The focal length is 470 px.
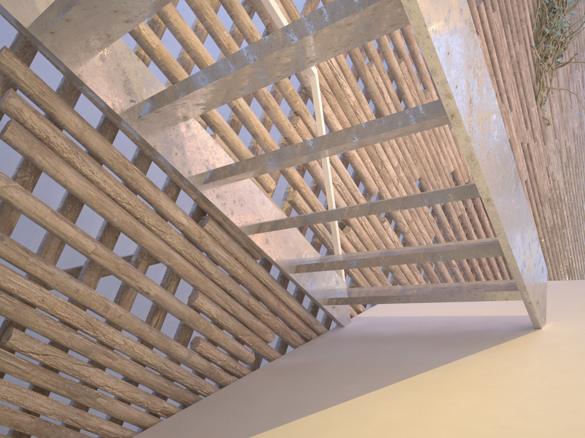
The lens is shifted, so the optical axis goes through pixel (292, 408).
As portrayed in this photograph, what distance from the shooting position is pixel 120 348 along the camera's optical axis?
33.9 inches

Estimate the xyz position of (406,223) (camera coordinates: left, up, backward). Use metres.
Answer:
(-0.40, 0.64, -1.65)

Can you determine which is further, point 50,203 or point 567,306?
point 50,203

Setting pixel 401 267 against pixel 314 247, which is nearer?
pixel 314 247

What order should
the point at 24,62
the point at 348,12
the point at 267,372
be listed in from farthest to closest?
the point at 267,372, the point at 24,62, the point at 348,12

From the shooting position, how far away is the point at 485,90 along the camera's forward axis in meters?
0.64

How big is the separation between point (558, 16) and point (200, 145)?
302cm

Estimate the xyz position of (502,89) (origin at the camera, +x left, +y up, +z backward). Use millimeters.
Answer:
(-1006, 1528, -2252)

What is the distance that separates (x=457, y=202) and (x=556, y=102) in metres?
1.82

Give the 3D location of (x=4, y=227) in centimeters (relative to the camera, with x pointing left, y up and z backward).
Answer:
(45, 29, -74)

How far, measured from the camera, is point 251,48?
0.61 m

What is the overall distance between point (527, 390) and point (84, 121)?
2.77ft

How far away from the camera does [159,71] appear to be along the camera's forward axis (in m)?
2.58

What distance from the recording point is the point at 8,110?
0.69 meters

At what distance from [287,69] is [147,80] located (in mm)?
290

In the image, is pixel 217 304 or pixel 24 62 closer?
pixel 24 62

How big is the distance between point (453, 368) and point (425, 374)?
57 millimetres

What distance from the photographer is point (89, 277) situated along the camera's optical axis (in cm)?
86

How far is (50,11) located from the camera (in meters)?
0.64

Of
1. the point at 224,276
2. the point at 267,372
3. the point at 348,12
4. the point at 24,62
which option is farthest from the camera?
the point at 267,372

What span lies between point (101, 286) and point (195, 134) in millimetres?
1857

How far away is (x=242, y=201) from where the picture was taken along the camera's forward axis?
101 cm

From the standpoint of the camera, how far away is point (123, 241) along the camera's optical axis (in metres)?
2.59
